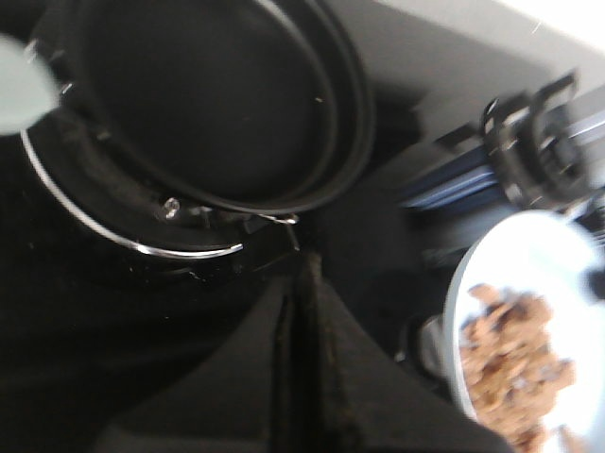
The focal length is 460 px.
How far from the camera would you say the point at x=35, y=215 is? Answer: 23.8 centimetres.
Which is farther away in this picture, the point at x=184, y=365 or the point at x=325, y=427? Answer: The point at x=184, y=365.
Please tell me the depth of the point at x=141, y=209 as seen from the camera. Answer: 25.3 centimetres.
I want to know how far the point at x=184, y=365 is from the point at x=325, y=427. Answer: 19.7 centimetres.
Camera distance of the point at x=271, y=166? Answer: 24.3 centimetres.
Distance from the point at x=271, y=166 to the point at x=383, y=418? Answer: 19.0 centimetres.
